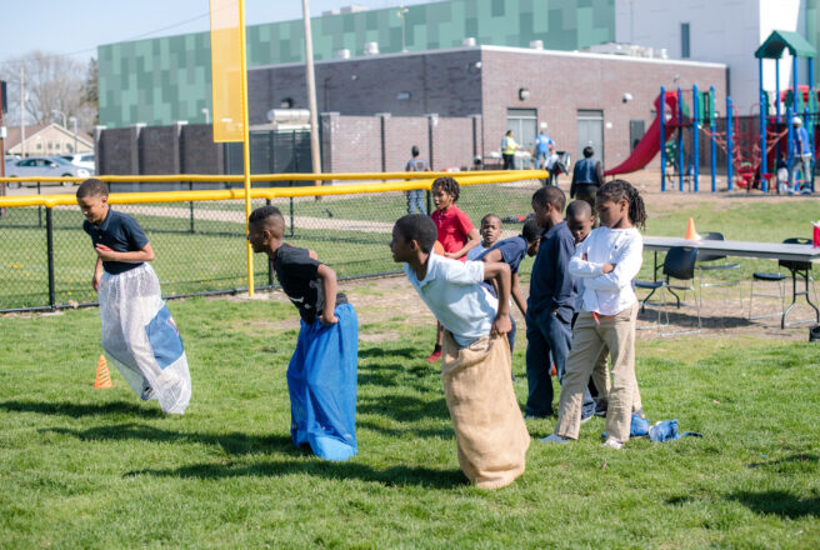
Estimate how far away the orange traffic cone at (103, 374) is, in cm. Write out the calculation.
Edges: (103, 355), (98, 389)
Physical size ≈ 29.1 cm
Size in the image = √((103 - 98)² + (389 - 355)²) = 34 px
Focal length ≈ 980 px
Depth = focal length · physical size / size in the image = 980 · 29.1 / 34 = 838.8 cm
